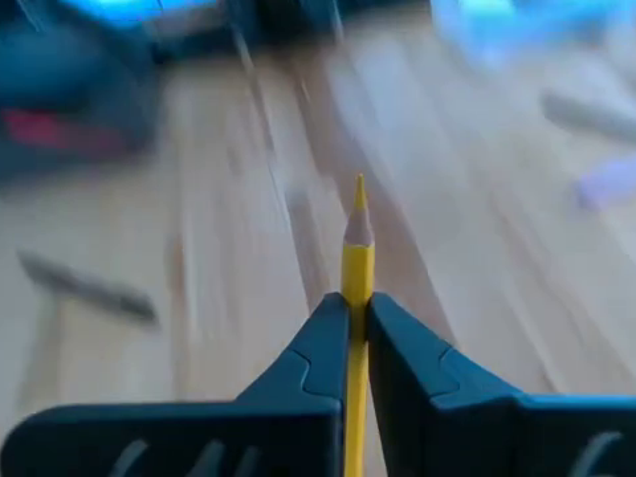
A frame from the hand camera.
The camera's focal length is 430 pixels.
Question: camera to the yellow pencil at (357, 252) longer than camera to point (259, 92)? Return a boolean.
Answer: False

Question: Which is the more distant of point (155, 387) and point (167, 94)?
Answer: point (167, 94)

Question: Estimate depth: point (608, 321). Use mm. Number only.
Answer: 264

